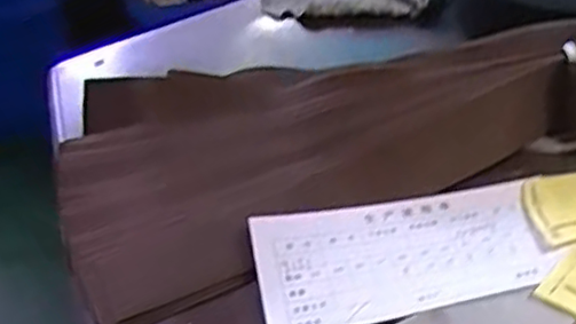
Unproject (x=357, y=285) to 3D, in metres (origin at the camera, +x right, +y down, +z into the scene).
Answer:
(0.044, 0.078, 0.448)

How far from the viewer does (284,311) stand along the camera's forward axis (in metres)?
0.434

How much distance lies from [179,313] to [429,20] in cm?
38.6

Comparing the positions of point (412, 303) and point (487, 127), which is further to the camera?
point (487, 127)

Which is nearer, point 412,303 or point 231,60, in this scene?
point 412,303

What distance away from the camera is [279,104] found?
57.1cm

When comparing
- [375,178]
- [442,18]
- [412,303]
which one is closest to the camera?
[412,303]

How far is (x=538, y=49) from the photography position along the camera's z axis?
527 millimetres

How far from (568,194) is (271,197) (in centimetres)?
20.7

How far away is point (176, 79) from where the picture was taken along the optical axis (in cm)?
61.8

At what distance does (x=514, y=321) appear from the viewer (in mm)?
410

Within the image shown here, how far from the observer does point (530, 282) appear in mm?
431

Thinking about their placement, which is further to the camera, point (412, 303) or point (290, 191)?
point (290, 191)

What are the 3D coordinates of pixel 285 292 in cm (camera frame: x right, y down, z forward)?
(-0.1, 8.0, 44.4)

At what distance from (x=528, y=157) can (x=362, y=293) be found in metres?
0.172

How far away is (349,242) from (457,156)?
0.105 meters

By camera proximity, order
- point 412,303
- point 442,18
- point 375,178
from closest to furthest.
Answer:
1. point 412,303
2. point 375,178
3. point 442,18

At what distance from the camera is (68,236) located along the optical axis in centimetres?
51.7

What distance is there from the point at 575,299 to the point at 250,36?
0.433 m

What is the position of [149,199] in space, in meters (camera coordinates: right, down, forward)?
(-0.097, 0.028, 0.533)

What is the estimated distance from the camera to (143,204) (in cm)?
53.1

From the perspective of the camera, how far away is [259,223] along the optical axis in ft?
1.591

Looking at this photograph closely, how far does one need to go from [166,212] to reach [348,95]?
0.519 ft
